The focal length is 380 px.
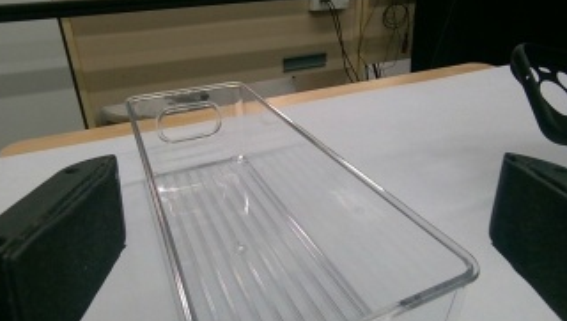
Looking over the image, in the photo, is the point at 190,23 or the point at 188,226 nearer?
the point at 188,226

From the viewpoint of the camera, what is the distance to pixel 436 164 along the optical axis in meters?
0.356

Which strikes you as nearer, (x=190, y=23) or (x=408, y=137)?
(x=408, y=137)

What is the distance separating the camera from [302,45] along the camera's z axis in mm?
1590

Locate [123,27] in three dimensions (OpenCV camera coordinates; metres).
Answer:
(-0.554, -0.459, 1.274)

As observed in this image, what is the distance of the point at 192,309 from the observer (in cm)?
11.8

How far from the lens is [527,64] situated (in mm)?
264

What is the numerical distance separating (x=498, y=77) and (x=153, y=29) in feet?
3.690

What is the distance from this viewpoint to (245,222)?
280 mm

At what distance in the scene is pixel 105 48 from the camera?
1.282 m

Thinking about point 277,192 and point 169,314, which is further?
point 277,192

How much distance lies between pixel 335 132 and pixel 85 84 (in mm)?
1189

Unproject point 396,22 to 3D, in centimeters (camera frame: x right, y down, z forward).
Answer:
(50.7, -62.6, 173.2)

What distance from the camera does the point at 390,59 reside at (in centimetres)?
181.3

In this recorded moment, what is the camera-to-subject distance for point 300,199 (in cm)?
27.3

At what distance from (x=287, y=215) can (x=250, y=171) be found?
7.2cm

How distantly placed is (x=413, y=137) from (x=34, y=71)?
4.109 ft
